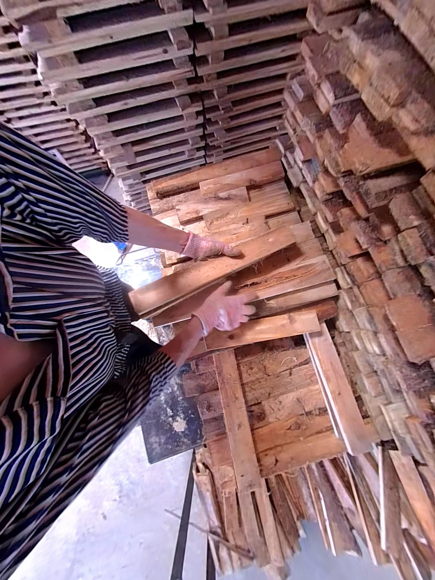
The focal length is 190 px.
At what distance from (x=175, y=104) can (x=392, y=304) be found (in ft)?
3.461

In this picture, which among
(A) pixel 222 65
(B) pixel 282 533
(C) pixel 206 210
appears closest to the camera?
(C) pixel 206 210

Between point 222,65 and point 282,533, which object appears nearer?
point 222,65

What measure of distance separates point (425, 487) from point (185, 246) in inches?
50.20

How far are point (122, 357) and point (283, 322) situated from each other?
1.518 feet

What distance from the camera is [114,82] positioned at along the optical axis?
67.9cm

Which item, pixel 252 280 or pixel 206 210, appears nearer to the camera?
pixel 252 280

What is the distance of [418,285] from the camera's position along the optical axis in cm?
38.8

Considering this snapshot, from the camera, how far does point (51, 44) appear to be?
560 mm

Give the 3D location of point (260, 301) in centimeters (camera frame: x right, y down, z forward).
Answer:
(13.2, 3.4, 56.8)

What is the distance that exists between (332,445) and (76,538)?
240.6 centimetres

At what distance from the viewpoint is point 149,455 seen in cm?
109.3

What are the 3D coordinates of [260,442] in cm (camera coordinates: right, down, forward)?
(12.9, 45.2, 55.7)

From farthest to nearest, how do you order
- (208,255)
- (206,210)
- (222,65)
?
(222,65)
(206,210)
(208,255)

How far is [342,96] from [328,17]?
0.456 feet

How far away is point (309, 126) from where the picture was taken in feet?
1.569

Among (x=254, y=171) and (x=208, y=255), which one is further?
(x=254, y=171)

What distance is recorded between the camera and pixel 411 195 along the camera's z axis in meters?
0.350

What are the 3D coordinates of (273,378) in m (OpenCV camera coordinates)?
(0.176, 0.280, 0.595)

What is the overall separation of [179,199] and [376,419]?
37.13 inches

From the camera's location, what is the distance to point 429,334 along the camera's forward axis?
38.0cm

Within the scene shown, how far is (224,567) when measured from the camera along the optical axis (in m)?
0.966

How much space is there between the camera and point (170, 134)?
2.966 ft
